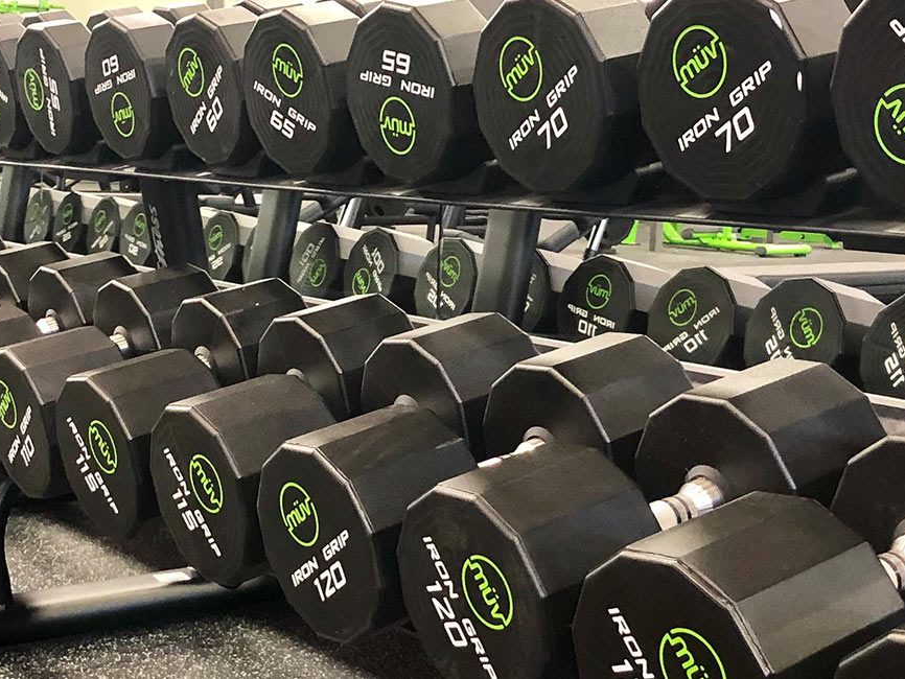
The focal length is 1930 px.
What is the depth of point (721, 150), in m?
1.51
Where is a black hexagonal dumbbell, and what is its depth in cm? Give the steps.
Pixel: (426, 449)
Endpoints: (270, 561), (651, 345)
Apparent size = √((651 − 270)² + (561 − 345)²) = 438 px
Real size ≈ 40.0 cm
Depth = focal length × real size / apparent size = 1930 × 40.0 / 438 = 176.3 cm
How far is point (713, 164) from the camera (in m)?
1.52
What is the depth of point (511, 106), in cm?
164.5
